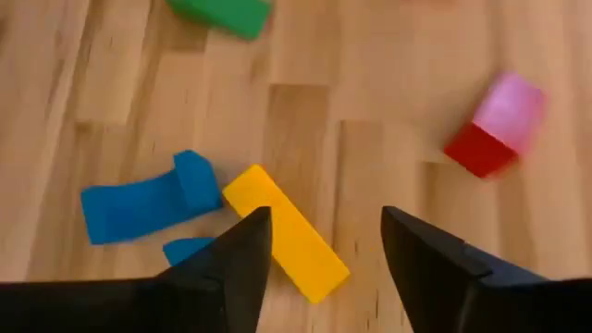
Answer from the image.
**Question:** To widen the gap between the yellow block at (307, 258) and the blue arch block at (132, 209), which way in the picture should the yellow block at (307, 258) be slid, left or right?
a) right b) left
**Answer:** a

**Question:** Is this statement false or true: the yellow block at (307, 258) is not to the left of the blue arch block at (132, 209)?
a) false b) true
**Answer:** b

